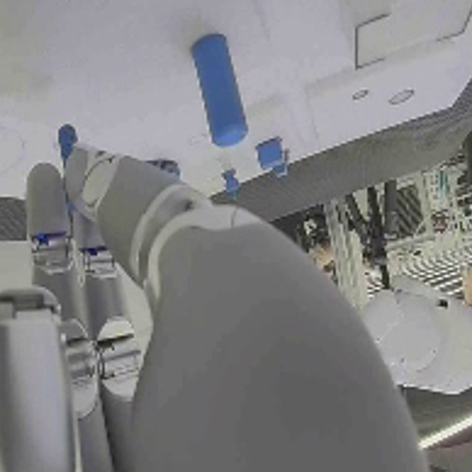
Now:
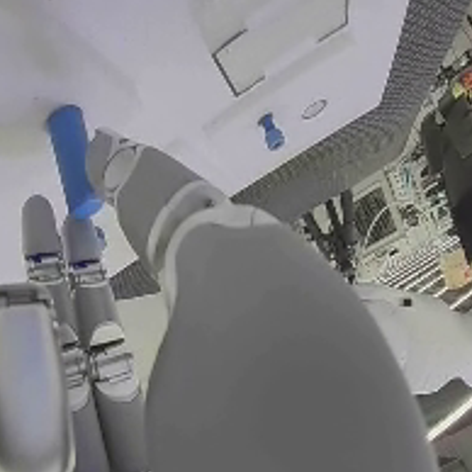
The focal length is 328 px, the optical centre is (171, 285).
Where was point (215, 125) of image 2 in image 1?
[321, 89]
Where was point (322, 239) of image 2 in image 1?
[361, 223]
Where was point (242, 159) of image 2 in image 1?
[326, 126]
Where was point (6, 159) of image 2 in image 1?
[137, 70]
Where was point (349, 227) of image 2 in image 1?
[389, 216]
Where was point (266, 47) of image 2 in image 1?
[394, 34]
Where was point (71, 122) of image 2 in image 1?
[216, 52]
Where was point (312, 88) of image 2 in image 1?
[408, 79]
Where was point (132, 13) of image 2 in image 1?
out of view
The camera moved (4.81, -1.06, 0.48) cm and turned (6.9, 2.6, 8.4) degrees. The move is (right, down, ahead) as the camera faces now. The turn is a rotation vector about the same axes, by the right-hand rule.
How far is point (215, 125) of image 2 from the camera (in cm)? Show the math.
Same point in image 1: (321, 89)
Lens distortion: too large to triangulate
Estimated depth ≈ 20.1 cm
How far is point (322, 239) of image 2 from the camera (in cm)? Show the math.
Same point in image 1: (361, 223)
Lens distortion: too large to triangulate
Estimated depth ≈ 82.4 cm
